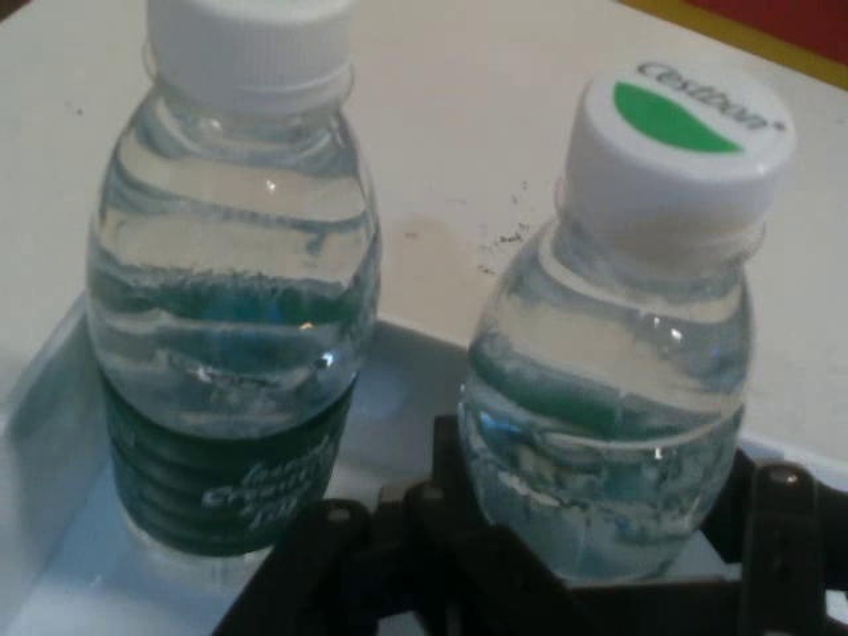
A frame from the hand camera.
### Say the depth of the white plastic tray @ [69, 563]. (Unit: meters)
0.235 m.

